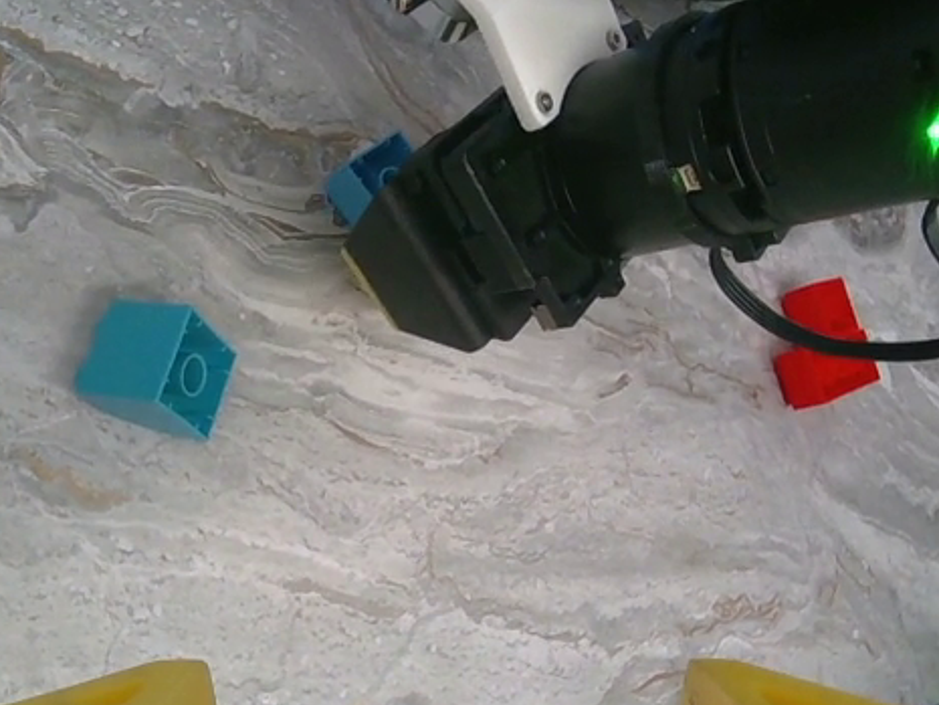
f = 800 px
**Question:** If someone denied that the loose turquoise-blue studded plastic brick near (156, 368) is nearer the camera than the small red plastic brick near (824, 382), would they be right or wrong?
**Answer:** Wrong

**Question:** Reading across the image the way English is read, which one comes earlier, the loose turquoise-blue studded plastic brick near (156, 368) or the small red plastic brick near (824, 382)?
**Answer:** The loose turquoise-blue studded plastic brick

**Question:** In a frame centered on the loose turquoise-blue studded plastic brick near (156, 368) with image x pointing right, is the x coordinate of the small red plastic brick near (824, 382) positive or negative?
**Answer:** Positive

